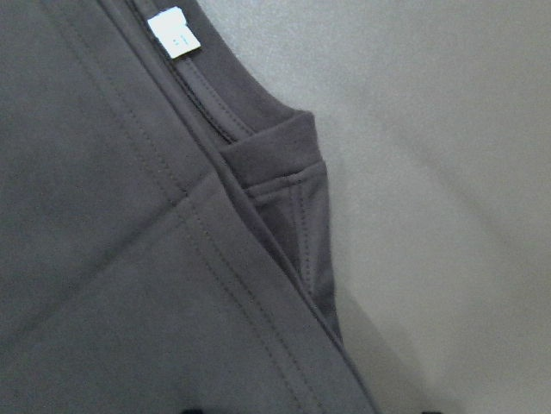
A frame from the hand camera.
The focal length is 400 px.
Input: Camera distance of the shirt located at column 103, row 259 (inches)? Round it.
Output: roughly 6 in
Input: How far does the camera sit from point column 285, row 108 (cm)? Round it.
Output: roughly 15 cm
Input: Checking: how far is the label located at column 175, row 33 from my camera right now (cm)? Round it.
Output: roughly 15 cm
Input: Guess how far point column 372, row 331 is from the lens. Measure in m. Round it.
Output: roughly 0.14 m
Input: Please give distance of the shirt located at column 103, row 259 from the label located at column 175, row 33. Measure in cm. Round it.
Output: roughly 9 cm
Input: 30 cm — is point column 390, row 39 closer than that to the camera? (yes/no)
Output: yes
